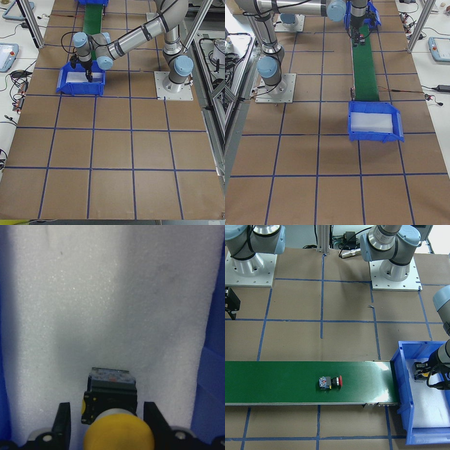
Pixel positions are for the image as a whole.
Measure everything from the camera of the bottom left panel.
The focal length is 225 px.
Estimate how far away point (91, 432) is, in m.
0.121
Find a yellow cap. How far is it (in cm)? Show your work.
Location: (119, 433)
Edge pixels: (87, 430), (150, 430)
Apparent size = 150 - 87 = 63 px
Real size ≈ 3.5 cm
Depth = focal length · real size / apparent size = 225 · 3.5 / 63 = 12.5 cm
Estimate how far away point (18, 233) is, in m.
0.168
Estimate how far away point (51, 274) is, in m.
0.173
